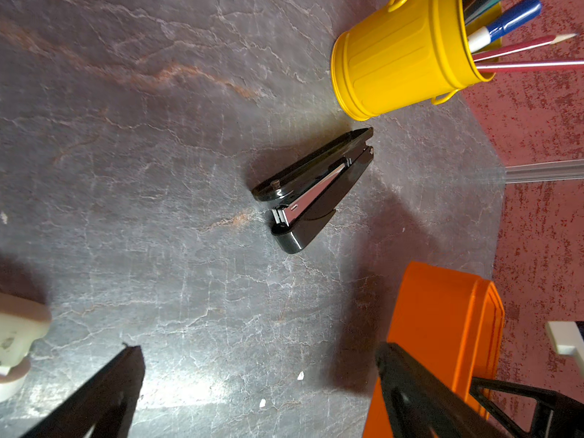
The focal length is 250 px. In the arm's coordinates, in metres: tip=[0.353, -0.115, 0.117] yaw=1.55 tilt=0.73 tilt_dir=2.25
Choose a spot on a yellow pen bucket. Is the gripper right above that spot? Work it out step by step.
Yellow pen bucket: pixel (400, 58)
Spot straight below the gripper: (180, 287)
Error right in the image ≈ 0.167 m
Error up in the image ≈ 0.175 m
Image right, in the arm's axes = (cos(yaw), sin(yaw)) = (cos(1.55), sin(1.55)) = (0.021, 1.000)
Image up, in the arm's axes = (-sin(yaw), cos(yaw)) = (-1.000, 0.021)
Move = error right · image right + error up · image up = 0.167 · (0.021, 1.000) + 0.175 · (-1.000, 0.021) = (-0.171, 0.171) m
New position = tip + move = (0.353, -0.115) + (-0.171, 0.171) = (0.182, 0.056) m
Distance to move = √((-0.171)² + 0.171²) = 0.242 m
Lined up (within 0.02 m)? 0.242 ≥ 0.02, so no
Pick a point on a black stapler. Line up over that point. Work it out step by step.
Black stapler: pixel (298, 203)
Spot straight below the gripper: (180, 287)
Error right in the image ≈ 0.096 m
Error up in the image ≈ 0.059 m
Image right, in the arm's axes = (cos(yaw), sin(yaw)) = (cos(1.55), sin(1.55)) = (0.021, 1.000)
Image up, in the arm's axes = (-sin(yaw), cos(yaw)) = (-1.000, 0.021)
Move = error right · image right + error up · image up = 0.096 · (0.021, 1.000) + 0.059 · (-1.000, 0.021) = (-0.057, 0.097) m
New position = tip + move = (0.353, -0.115) + (-0.057, 0.097) = (0.296, -0.018) m
Distance to move = √((-0.057)² + 0.097²) = 0.113 m
Lined up to begin with (within 0.02 m)? 0.113 ≥ 0.02, so no
